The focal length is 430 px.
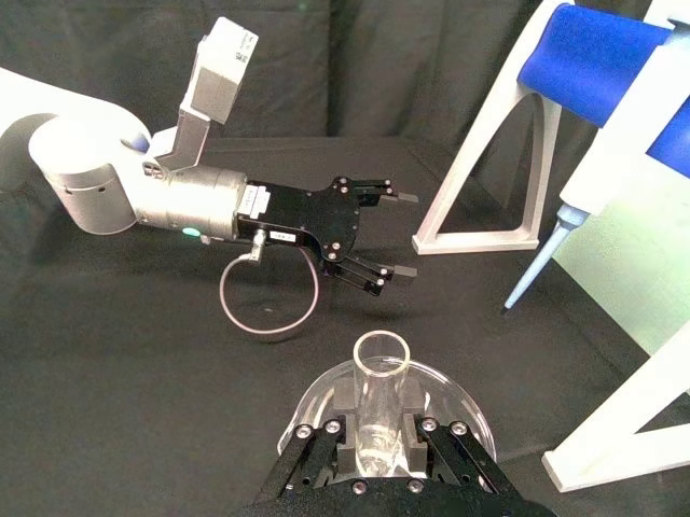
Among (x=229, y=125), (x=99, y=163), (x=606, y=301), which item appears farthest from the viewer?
(x=606, y=301)

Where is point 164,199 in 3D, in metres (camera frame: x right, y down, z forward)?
(-0.138, -0.046, 0.324)

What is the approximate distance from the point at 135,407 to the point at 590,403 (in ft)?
1.26

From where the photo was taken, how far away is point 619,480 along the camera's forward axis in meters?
0.32

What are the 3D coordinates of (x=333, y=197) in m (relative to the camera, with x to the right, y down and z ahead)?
(-0.009, -0.053, 0.364)

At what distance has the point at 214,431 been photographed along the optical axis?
317mm

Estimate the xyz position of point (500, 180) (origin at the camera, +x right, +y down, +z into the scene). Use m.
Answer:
(0.313, -0.158, 0.847)

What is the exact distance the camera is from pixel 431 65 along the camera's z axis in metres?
0.71

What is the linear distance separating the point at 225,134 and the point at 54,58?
0.849ft

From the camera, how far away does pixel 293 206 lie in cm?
35.2

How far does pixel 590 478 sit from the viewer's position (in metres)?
0.30

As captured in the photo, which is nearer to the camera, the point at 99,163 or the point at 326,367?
the point at 99,163

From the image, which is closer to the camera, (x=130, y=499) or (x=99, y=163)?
(x=130, y=499)

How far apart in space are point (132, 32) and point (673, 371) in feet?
2.39

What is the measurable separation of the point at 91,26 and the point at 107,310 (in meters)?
0.45

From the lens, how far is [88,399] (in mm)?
327

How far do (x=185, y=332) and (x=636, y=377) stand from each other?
35.0cm

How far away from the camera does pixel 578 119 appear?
0.71 m

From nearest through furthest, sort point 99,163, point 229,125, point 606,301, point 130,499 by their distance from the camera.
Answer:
point 130,499 → point 99,163 → point 229,125 → point 606,301

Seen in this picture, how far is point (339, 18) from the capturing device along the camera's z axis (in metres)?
0.65

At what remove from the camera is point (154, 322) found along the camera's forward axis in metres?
0.39

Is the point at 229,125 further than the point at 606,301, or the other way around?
the point at 606,301

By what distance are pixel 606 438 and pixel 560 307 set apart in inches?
8.47
